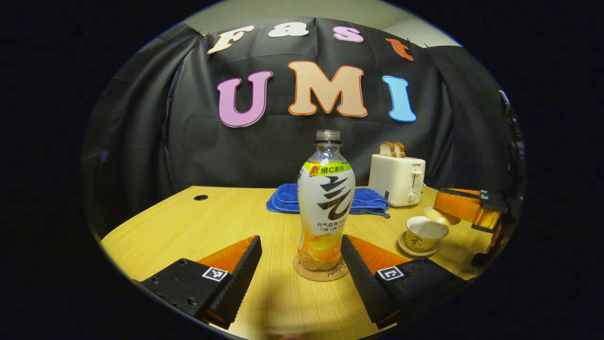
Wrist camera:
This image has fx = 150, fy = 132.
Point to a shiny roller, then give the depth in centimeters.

No shiny roller visible

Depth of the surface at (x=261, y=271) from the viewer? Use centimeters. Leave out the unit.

17.2

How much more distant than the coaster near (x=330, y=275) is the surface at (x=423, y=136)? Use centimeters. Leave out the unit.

41.2

